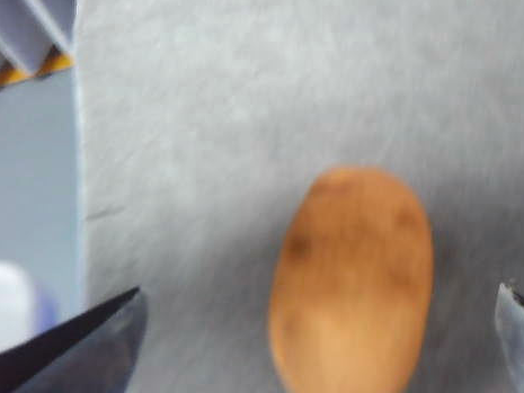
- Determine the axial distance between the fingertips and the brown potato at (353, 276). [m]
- 0.030 m
